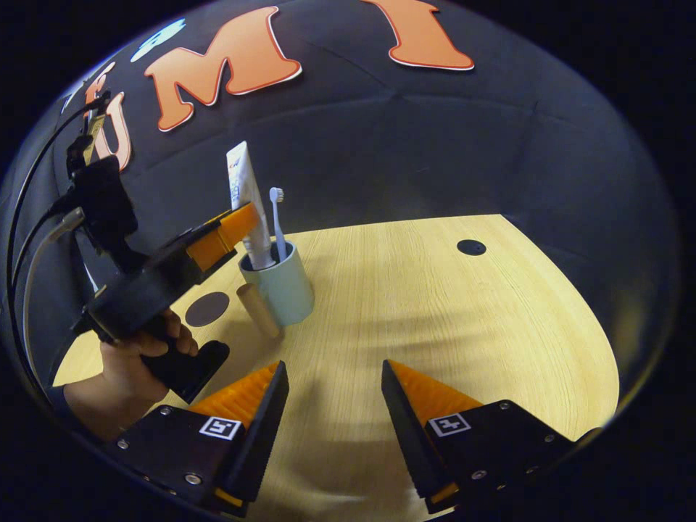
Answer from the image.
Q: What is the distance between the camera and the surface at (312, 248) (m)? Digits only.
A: 0.455
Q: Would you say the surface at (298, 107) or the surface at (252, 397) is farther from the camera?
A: surface at (298, 107)
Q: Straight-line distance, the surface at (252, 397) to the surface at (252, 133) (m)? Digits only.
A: 0.480
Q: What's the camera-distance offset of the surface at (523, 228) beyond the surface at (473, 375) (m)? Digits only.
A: 0.258
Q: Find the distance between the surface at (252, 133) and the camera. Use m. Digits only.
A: 0.368
